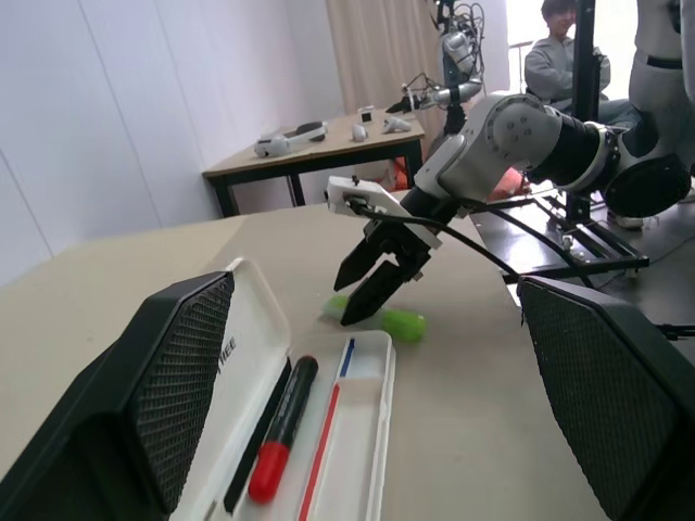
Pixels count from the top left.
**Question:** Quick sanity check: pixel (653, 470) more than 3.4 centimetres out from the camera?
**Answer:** yes

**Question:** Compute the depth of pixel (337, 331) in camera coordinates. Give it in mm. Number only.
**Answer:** 384

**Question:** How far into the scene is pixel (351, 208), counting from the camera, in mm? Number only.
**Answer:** 355

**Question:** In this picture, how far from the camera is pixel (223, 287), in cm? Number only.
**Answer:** 9.6

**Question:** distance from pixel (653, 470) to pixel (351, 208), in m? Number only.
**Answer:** 0.306

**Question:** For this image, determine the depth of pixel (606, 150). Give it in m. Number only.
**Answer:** 0.354

